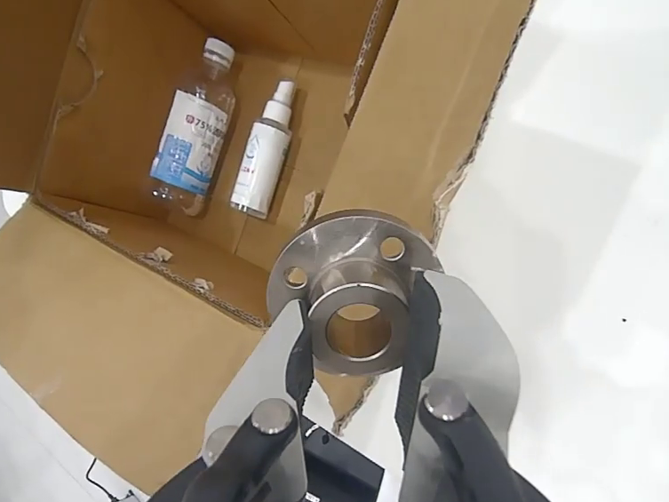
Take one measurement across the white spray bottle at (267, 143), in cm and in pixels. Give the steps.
Real size: about 14.0 cm
Edge pixels: (247, 213), (287, 79)
Apparent size = sqrt((287 - 247)^2 + (213 - 79)^2) = 140 px
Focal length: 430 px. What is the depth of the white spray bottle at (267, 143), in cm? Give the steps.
Depth = focal length * real size / apparent size = 430 * 14.0 / 140 = 43.0 cm
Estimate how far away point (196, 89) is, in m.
0.432
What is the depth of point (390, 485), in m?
0.409
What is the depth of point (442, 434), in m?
0.081
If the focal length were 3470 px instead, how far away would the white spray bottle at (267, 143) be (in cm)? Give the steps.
Depth = focal length * real size / apparent size = 3470 * 14.0 / 140 = 347.0 cm
